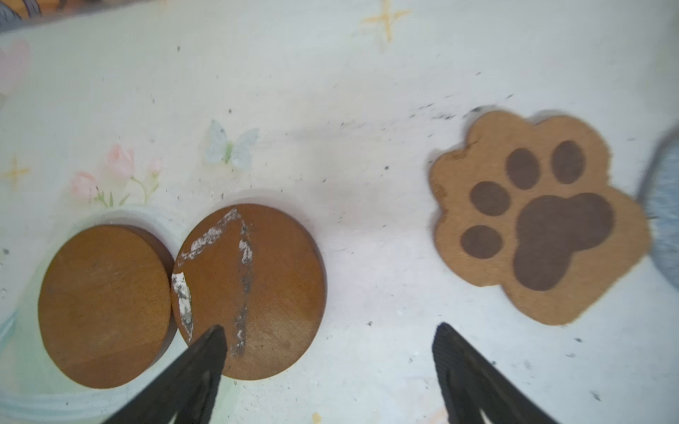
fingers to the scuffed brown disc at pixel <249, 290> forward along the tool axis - 59 millimeters
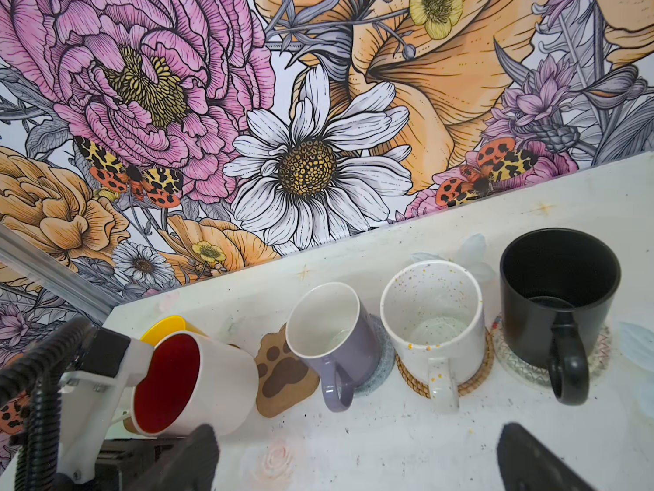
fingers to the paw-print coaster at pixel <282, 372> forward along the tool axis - 238 millimeters
